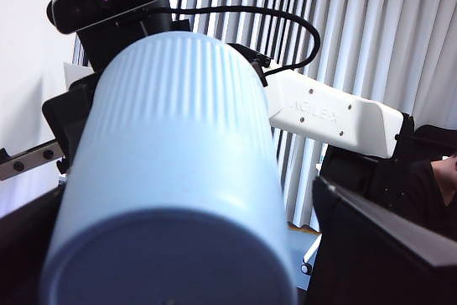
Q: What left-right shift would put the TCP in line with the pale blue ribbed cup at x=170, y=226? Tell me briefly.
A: Close to 0.005m left.
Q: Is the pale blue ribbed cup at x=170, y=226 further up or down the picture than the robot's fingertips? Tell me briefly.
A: In the picture, the pale blue ribbed cup at x=170, y=226 appears further down.
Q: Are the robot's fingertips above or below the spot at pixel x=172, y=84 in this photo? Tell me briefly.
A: The robot's fingertips appear below the spot at pixel x=172, y=84 in the photo.
